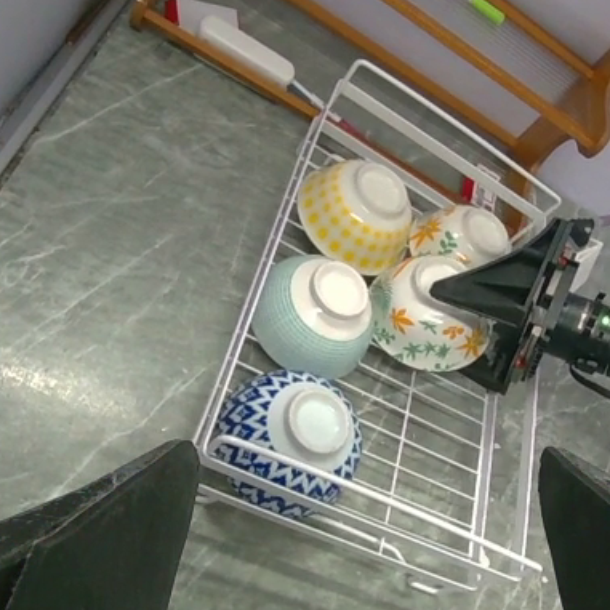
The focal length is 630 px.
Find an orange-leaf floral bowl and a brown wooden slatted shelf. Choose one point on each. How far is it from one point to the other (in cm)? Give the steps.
Orange-leaf floral bowl: at (425, 316), depth: about 54.4 cm
Brown wooden slatted shelf: at (565, 64), depth: about 75.2 cm
Offset across the image: about 37.7 cm
Depth offset = 75.2 - 54.4 = 20.8 cm
Distance = sqrt(offset across the image^2 + depth offset^2) = sqrt(37.7^2 + 20.8^2) = 43.1 cm
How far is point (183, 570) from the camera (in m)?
0.460
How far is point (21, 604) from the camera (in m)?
0.073
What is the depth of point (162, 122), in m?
0.598
